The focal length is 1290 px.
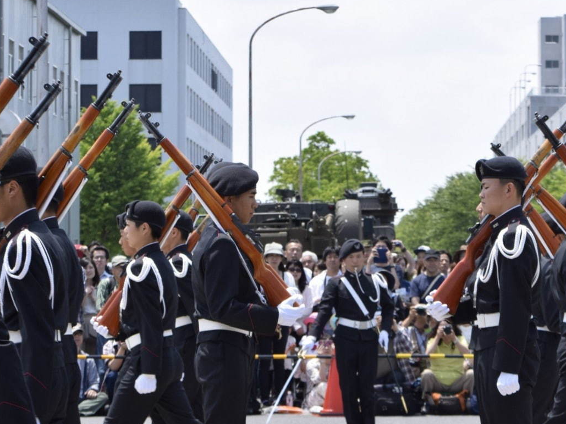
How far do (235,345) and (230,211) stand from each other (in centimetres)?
82

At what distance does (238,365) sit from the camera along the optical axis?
7.31m

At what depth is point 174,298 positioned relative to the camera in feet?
27.6

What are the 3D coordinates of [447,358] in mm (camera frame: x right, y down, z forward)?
(1991, 1782, 15504)

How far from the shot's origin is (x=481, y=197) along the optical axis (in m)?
7.46

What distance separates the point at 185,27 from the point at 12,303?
67511mm

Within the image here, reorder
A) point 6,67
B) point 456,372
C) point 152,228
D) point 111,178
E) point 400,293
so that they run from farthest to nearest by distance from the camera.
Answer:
point 111,178 → point 6,67 → point 400,293 → point 456,372 → point 152,228

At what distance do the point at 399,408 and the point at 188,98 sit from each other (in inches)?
2331

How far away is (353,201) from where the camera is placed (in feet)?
86.9

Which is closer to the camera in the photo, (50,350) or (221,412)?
(50,350)

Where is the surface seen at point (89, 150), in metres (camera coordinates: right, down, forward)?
(-1.19, -0.38, 7.99)

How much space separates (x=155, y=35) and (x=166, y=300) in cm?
6524

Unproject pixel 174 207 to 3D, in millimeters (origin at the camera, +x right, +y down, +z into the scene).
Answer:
(-870, -37, 10342)

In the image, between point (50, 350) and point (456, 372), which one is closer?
point (50, 350)

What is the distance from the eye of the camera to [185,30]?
238 feet

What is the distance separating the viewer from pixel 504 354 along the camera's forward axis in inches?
267

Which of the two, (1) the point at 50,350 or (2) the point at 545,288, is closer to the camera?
(1) the point at 50,350

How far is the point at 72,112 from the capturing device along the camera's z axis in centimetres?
4808

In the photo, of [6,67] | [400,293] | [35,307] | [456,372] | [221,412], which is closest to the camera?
[35,307]

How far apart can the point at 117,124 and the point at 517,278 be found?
2.92m

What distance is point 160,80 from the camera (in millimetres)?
72292

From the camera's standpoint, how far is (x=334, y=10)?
34.0 meters

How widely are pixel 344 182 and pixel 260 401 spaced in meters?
56.2
